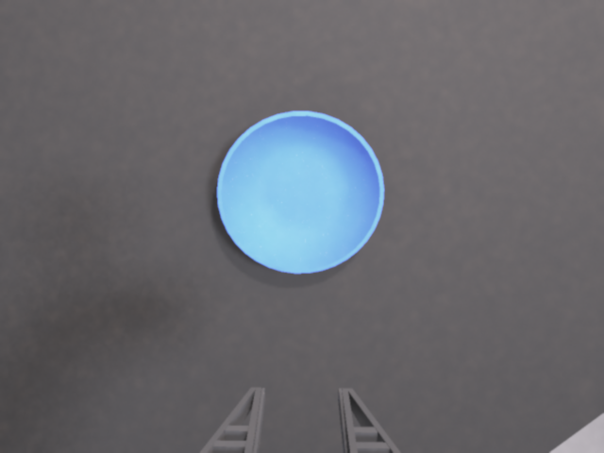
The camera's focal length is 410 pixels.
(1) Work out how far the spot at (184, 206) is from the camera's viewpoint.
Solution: About 33.9 cm.
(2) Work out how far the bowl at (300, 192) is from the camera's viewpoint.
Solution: About 33.4 cm.
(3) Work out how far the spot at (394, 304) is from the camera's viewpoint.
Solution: About 37.4 cm.
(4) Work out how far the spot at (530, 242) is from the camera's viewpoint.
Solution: About 35.8 cm.
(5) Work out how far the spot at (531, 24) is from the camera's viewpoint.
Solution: About 30.2 cm.
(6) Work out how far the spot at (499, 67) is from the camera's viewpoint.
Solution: About 31.1 cm.
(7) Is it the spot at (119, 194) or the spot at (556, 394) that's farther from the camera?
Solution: The spot at (556, 394).
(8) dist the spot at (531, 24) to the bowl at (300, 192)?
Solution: About 21.2 cm.
